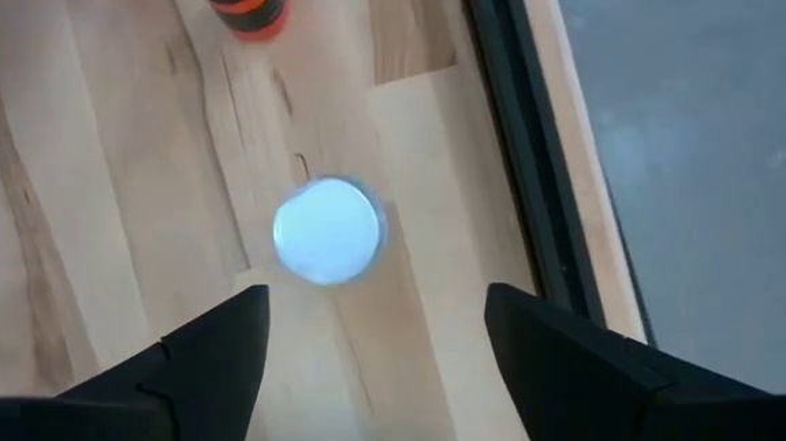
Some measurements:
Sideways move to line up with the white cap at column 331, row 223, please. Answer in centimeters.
left by 1.4 cm
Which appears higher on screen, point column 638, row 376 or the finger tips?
the finger tips
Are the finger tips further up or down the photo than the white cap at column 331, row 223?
down
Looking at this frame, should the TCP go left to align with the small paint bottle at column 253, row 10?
yes
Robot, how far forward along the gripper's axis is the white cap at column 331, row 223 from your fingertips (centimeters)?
0.9 cm
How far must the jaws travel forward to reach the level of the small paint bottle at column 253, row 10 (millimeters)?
105 mm
